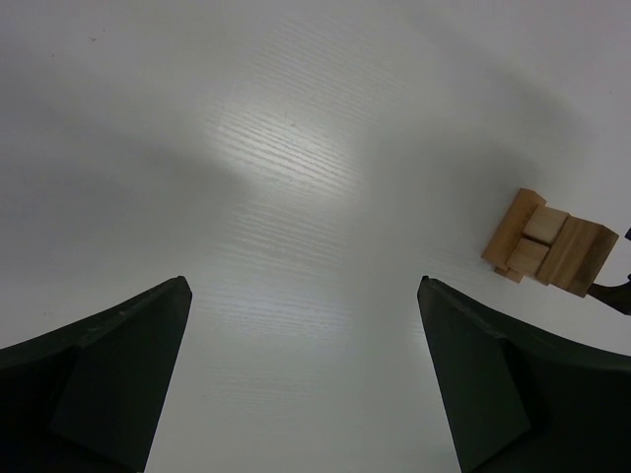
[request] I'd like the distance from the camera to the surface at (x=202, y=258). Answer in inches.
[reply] 10.1 inches.
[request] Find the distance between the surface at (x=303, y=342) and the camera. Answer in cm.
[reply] 31.2 centimetres.
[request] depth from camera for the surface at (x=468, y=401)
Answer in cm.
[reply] 10.0 centimetres.
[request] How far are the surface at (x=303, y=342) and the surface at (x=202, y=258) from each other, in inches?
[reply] 4.3 inches.
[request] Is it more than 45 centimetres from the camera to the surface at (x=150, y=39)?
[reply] No.
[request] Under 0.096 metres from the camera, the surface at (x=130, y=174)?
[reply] No.
